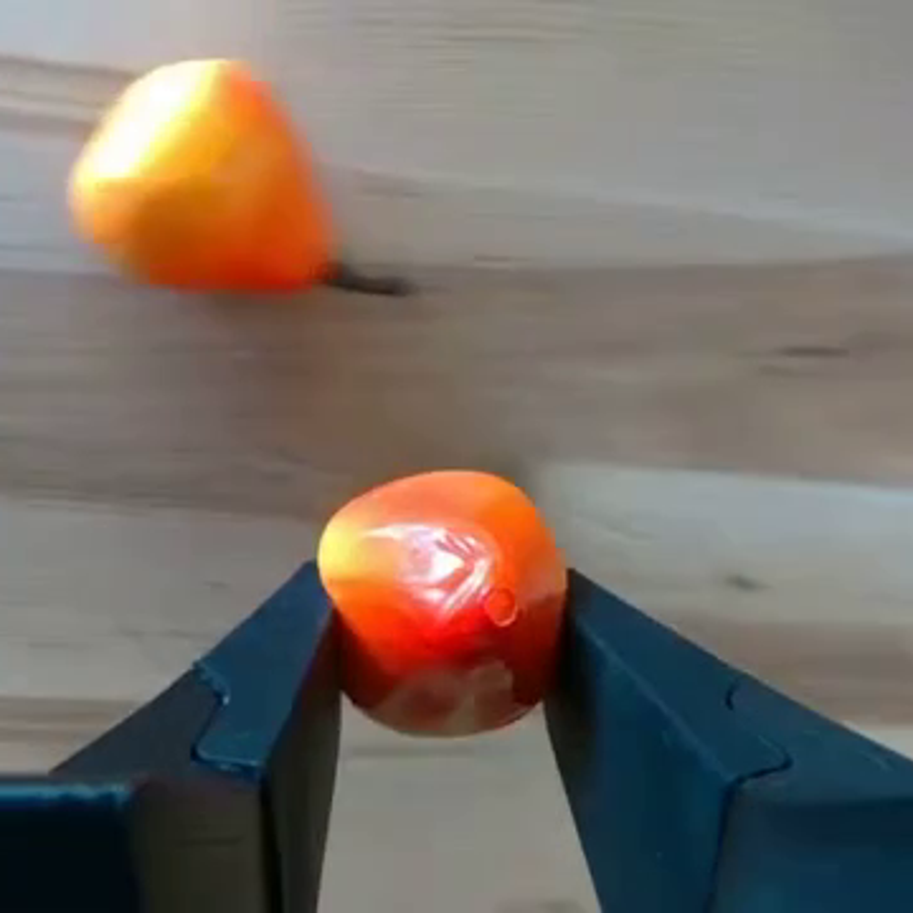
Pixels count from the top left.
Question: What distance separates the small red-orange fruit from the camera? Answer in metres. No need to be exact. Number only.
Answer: 0.08

